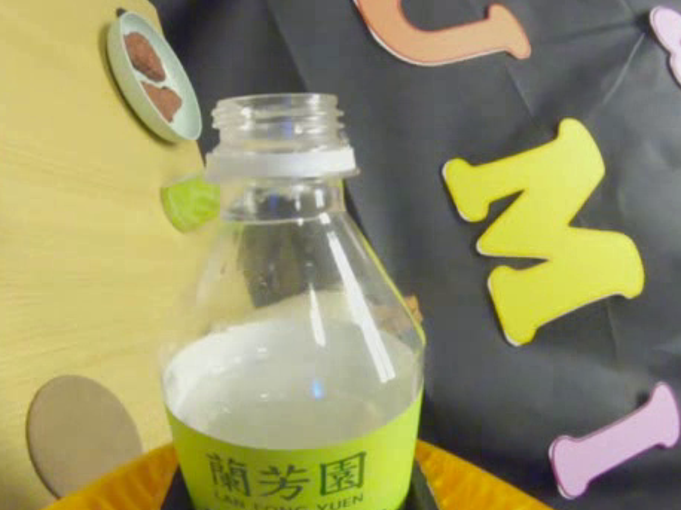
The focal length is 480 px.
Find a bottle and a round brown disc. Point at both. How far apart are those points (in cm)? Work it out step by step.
Bottle: at (295, 348), depth ~ 9.8 cm
Round brown disc: at (84, 434), depth ~ 28.6 cm
Offset across the image ~ 19.3 cm
Depth offset = 28.6 - 9.8 = 18.8 cm
Distance = sqrt(offset across the image**2 + depth offset**2) = sqrt(19.3**2 + 18.8**2) = 26.9 cm
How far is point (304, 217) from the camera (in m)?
0.10
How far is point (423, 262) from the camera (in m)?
0.73
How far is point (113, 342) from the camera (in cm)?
37.2
